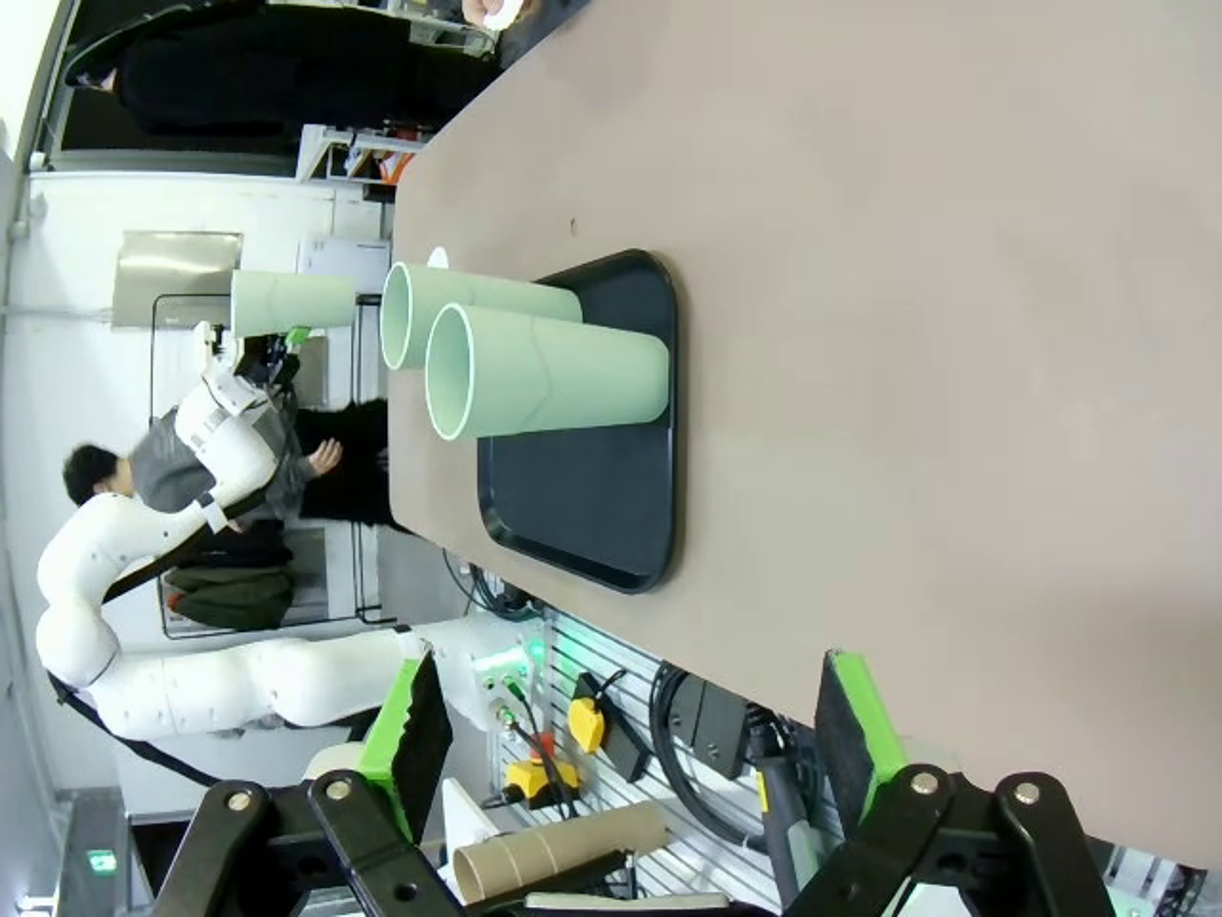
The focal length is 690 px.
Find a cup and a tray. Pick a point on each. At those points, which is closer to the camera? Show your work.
Cup: at (506, 373), depth ≈ 40.7 cm
Tray: at (579, 501), depth ≈ 61.2 cm
Compare the depths: 40.7 < 61.2
Closer to the camera: cup
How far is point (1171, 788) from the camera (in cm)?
21.2
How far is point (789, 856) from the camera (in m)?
0.542
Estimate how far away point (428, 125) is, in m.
2.280
